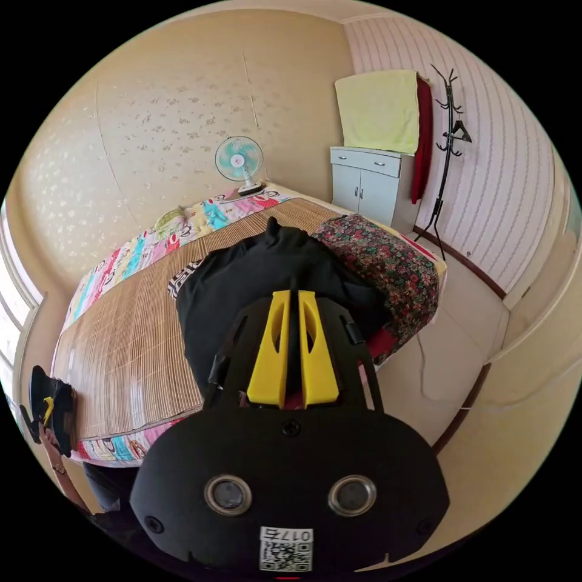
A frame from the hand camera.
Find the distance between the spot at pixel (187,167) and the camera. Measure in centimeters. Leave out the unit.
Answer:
107.0
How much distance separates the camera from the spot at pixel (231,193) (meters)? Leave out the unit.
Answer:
1.345
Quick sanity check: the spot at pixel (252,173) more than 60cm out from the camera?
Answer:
yes
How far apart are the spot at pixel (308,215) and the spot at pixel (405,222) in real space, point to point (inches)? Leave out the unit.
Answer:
51.8
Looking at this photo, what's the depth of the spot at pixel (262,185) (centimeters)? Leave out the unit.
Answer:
131.8
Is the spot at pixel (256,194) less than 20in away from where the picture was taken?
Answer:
no
